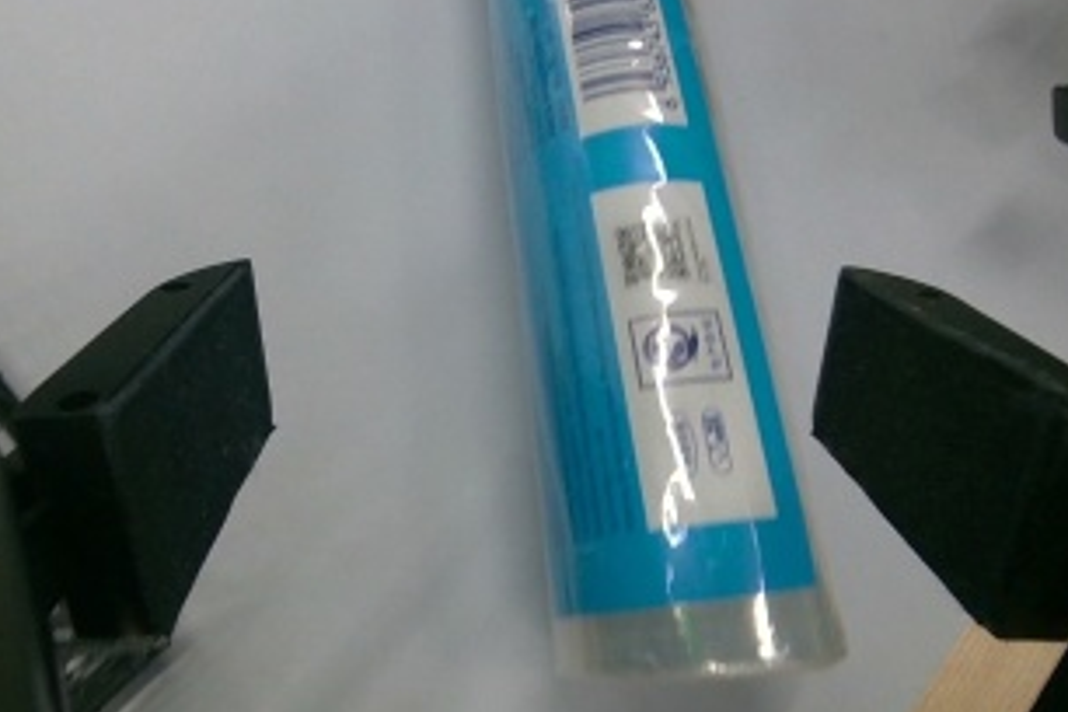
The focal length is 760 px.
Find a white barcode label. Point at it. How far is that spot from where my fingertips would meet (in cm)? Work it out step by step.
Where the fingertips would meet: at (557, 378), depth ≈ 11.4 cm
White barcode label: at (619, 50), depth ≈ 18.5 cm
Forward = object depth - fingertip depth = 18.5 - 11.4 = 7.1 cm
Right of the fingertips ≈ 2.2 cm
Down from the fingertips ≈ -7.6 cm
Distance = √(forward² + right² + down²) = √(7.1² + 2.2² + (-7.6)²) = 10.6 cm
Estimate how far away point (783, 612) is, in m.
0.139
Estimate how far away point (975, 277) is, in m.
0.237
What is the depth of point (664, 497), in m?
0.146
